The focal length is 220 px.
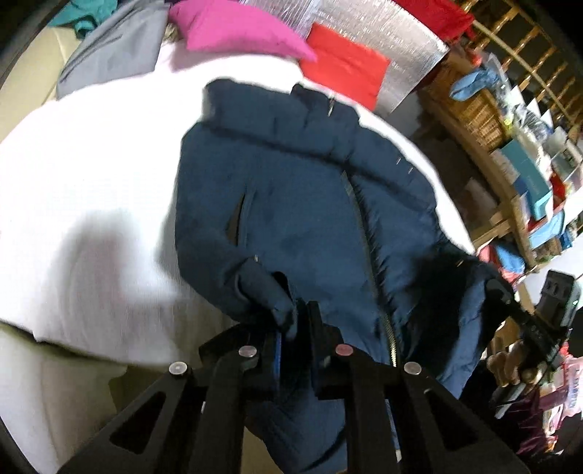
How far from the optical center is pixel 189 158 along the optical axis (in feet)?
0.709

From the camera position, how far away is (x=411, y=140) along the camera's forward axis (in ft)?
3.710

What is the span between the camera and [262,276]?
105mm

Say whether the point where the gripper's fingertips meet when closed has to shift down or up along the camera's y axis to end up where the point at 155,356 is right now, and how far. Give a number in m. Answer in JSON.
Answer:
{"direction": "down", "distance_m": 0.050}

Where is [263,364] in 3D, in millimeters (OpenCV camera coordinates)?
(-10, 39, 70)

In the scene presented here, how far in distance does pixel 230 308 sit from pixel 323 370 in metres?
0.063

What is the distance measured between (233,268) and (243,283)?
0.036ft

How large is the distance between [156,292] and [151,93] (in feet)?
1.189

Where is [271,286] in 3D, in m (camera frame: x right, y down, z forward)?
(-0.009, 0.016, 0.103)

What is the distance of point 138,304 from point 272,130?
26.5 centimetres

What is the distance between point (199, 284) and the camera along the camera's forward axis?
0.410 ft

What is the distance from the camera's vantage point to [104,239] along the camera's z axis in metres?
0.155

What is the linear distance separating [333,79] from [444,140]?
824 millimetres

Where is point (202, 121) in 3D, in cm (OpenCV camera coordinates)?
(-12.7, -18.3, 26.1)

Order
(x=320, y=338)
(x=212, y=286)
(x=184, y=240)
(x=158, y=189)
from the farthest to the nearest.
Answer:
1. (x=158, y=189)
2. (x=184, y=240)
3. (x=212, y=286)
4. (x=320, y=338)

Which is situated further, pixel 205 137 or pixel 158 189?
pixel 205 137

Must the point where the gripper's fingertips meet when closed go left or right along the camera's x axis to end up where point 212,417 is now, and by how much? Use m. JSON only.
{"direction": "left", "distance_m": 0.020}

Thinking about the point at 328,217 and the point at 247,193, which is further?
the point at 328,217

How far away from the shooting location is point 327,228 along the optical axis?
10.00 inches

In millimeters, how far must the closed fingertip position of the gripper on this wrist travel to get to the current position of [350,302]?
107

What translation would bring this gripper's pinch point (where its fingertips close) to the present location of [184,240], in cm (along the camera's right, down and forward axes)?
(-7.4, -4.2, 1.3)

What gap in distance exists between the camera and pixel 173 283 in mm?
173

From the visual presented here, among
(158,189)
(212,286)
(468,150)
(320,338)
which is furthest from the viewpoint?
(468,150)

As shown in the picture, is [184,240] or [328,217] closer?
[184,240]

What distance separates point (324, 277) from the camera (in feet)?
0.726

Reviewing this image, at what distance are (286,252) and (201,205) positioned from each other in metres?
0.091

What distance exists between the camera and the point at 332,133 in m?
0.311
